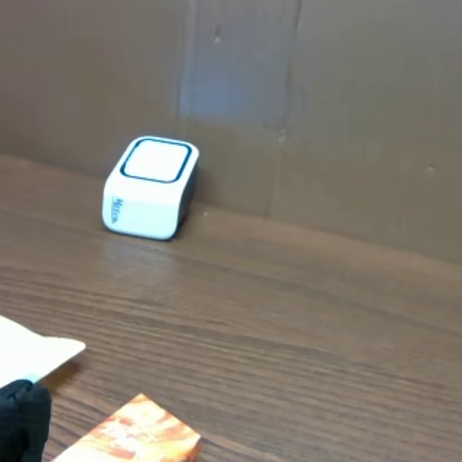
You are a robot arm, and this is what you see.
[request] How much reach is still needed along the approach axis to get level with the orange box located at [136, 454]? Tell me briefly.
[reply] Close to 4.4 inches.
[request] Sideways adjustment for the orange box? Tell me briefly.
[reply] Approximately 3.0 inches left.
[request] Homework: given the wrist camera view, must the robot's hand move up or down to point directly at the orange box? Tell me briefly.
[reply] Shift down.
